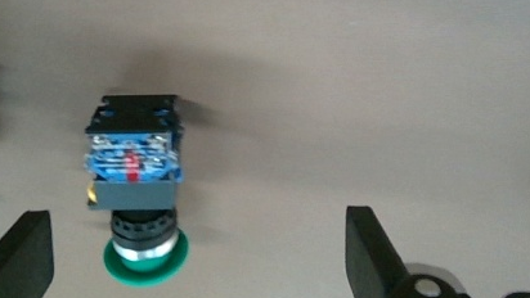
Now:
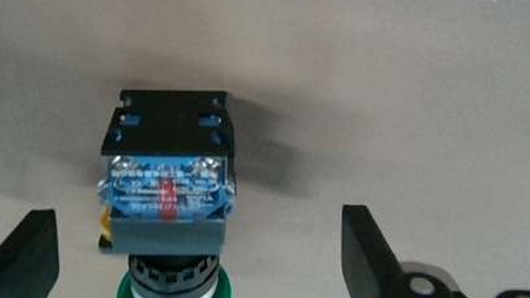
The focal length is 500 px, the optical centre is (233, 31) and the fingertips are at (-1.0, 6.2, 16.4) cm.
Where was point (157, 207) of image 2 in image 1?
[125, 171]
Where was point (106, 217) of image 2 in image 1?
[91, 182]
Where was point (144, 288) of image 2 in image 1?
[121, 237]
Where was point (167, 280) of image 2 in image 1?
[136, 230]
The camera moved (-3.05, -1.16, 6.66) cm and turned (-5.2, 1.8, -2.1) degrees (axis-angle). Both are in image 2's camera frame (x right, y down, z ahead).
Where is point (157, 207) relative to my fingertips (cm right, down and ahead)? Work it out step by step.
In image 1: (125, 171)
Lens distortion: small
Without the rotation = (125, 171) rotated by (5.2, -1.8, 2.1) degrees = (107, 120)
Parallax in y = 120 - 207 = -87 px
Pixels from centre = 120 - 31 = 89 px
Depth = (focal length * move down - pixels from centre * move ahead) / parallax = (500 * (-1.16) - 89 * 6.66) / (-87) = (-580 - 592.74) / (-87) = -1172.74 / (-87) = 13.5 cm
Right of the camera = (x - centre x) * depth / focal length = (157 - 233) * 13.5 / 500 = -2.1 cm
Down from the camera = (y - centre y) * depth / focal length = (207 - 31) * 13.5 / 500 = 4.8 cm
Offset = (right, down, depth) - fingertips = (-2.1, 4.8, 13.5) - (-1.0, 6.2, 16.4) = (-1.1, -1.4, -2.9) cm
Would closing now pinch that exact spot? maybe
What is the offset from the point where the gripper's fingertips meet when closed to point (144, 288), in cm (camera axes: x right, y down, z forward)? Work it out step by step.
In image 1: (121, 237)
Lens distortion: small
Without the rotation = (121, 237) rotated by (5.2, -1.8, 2.1) degrees = (102, 183)
Parallax in y = 183 - 288 = -105 px
Pixels from centre = 183 - 31 = 152 px
Depth = (focal length * move down - pixels from centre * move ahead) / parallax = (500 * (-1.16) - 152 * 6.66) / (-105) = (-580 - 1012.32) / (-105) = -1592.32 / (-105) = 15.2 cm
Right of the camera = (x - centre x) * depth / focal length = (144 - 233) * 15.2 / 500 = -2.7 cm
Down from the camera = (y - centre y) * depth / focal length = (288 - 31) * 15.2 / 500 = 7.8 cm
Offset = (right, down, depth) - fingertips = (-2.7, 7.8, 15.2) - (-1.0, 6.2, 16.4) = (-1.7, 1.6, -1.2) cm
Would closing now pinch that exact spot? maybe
